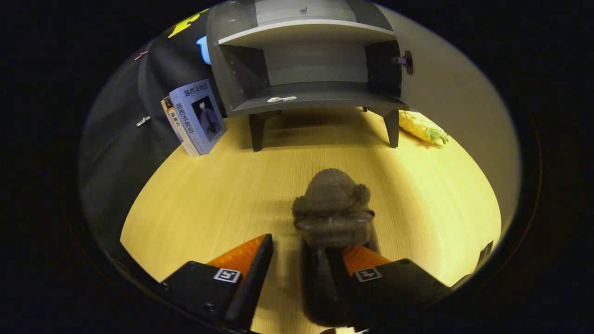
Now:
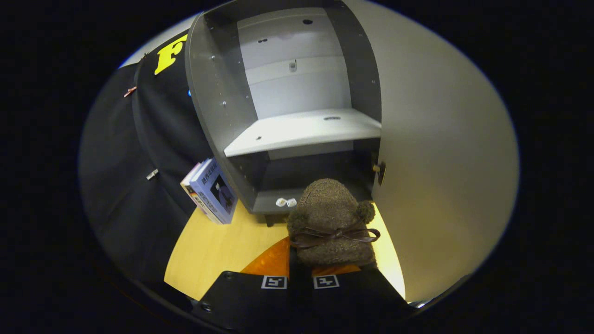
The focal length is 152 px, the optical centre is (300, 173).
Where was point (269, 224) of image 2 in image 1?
[256, 148]
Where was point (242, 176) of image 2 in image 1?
[232, 72]
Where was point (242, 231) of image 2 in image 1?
[218, 160]
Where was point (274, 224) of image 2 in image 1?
[263, 147]
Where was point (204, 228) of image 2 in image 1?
[177, 164]
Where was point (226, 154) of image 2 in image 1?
[220, 42]
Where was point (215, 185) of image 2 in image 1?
[199, 103]
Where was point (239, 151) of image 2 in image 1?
[235, 35]
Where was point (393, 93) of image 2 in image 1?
out of view
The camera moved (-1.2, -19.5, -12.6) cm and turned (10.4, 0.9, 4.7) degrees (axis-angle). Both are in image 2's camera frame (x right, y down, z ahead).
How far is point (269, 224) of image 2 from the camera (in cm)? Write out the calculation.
Match in image 1: (256, 148)
Lens distortion: too large to triangulate
Depth ≈ 48.4 cm
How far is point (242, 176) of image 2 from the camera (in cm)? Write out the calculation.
Match in image 1: (232, 72)
Lens distortion: too large to triangulate
Depth ≈ 38.9 cm
